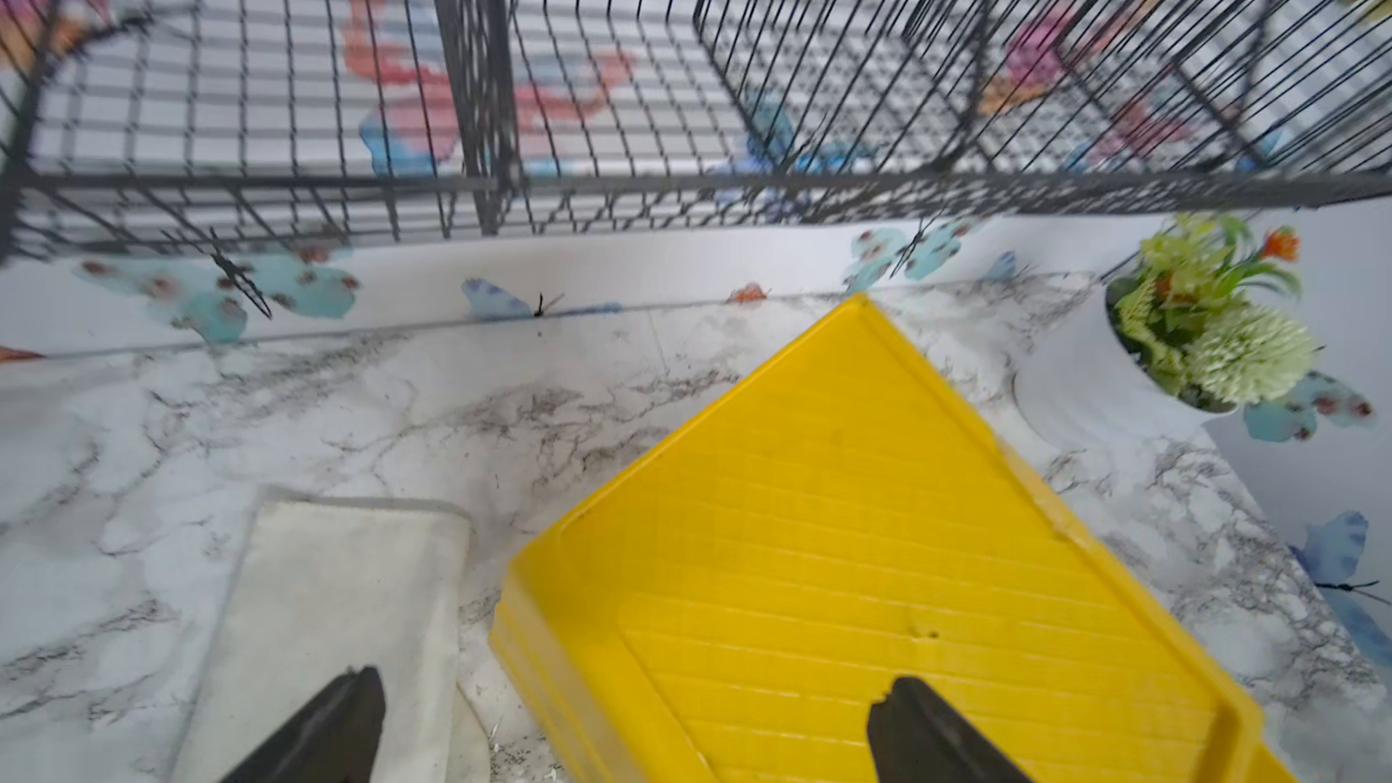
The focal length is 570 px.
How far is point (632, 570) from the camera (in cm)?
17.0
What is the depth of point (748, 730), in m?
0.159
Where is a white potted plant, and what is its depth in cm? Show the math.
Location: (1168, 351)
Edge pixels: (1145, 241), (1175, 434)
Apparent size = √((1175 - 1145)² + (434 - 241)²) = 195 px
Real size ≈ 15.2 cm
Distance = focal length × real size / apparent size = 570 × 15.2 / 195 = 44.4 cm
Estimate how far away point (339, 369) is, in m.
0.411
